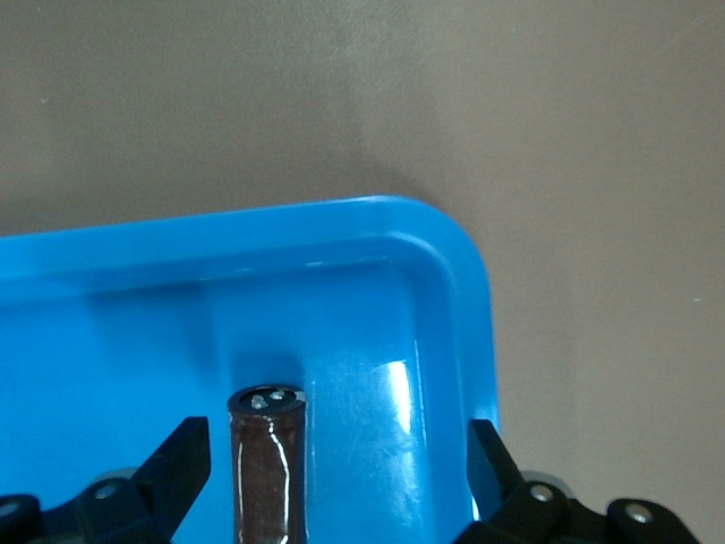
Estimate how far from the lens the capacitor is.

About 0.162m.

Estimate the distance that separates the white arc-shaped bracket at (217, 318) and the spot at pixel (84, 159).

No white arc-shaped bracket in this image.

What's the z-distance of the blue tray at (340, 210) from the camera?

About 0.144m.

